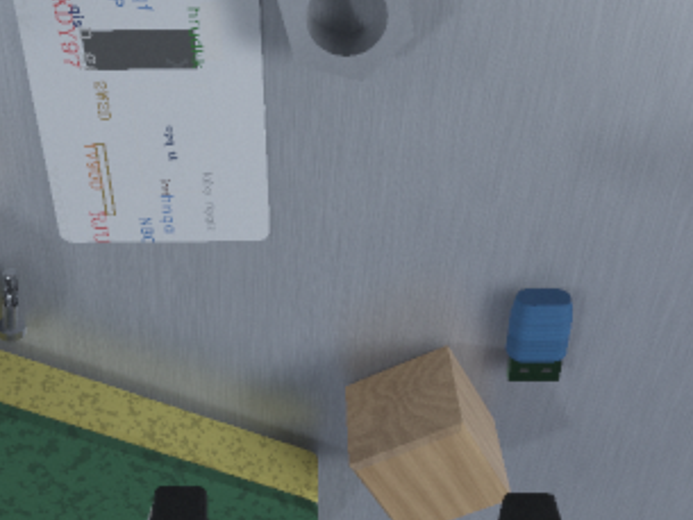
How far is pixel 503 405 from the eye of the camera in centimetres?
26.7

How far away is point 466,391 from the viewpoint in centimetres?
24.8

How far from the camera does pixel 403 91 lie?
0.207m

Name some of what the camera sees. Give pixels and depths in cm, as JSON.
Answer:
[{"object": "cube", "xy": [423, 443], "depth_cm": 22.9}, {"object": "plug", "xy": [539, 334], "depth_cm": 24.0}, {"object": "card", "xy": [144, 62], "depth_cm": 20.0}, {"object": "bolt", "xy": [10, 305], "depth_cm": 23.3}, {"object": "sponge", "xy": [80, 489], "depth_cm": 24.6}]

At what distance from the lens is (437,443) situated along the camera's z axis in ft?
0.751

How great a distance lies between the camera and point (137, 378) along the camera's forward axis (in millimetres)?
256

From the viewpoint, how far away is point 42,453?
237 mm

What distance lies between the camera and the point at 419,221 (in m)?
0.228
